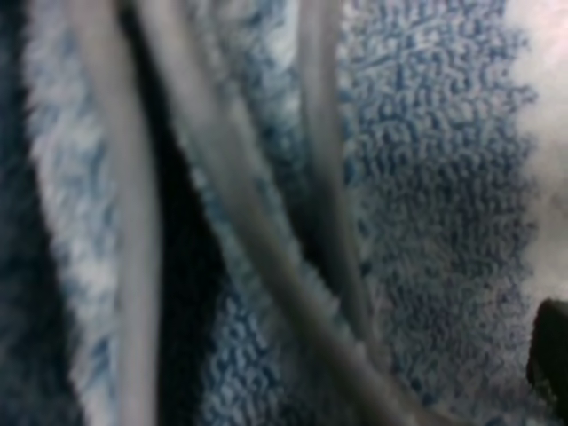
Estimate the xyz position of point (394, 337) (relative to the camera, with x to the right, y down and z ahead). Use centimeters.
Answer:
(1.6, 1.9, 8.3)

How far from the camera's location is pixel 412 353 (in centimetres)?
8.5

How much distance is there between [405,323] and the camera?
0.271 ft

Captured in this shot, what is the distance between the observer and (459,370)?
0.09m

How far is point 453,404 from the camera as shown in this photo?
0.273 feet

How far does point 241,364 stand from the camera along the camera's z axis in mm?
76

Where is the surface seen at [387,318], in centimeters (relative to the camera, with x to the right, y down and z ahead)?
(1.5, 1.5, 8.2)

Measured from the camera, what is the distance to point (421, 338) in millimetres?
84

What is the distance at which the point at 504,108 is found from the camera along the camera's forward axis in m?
0.08

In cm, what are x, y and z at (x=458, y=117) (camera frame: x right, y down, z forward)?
(2.4, -1.4, 7.6)

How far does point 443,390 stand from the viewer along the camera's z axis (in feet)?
0.28

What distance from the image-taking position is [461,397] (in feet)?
0.28
